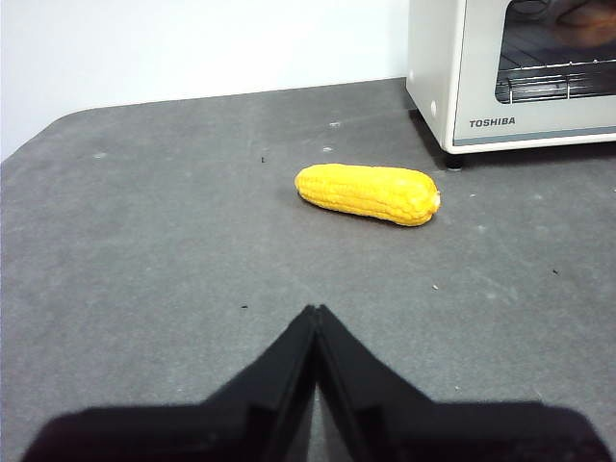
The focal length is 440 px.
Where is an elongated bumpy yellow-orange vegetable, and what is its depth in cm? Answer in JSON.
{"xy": [402, 196], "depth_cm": 34.3}
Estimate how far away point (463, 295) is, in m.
0.294
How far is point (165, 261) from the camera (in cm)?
35.2
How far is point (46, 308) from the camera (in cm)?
31.6
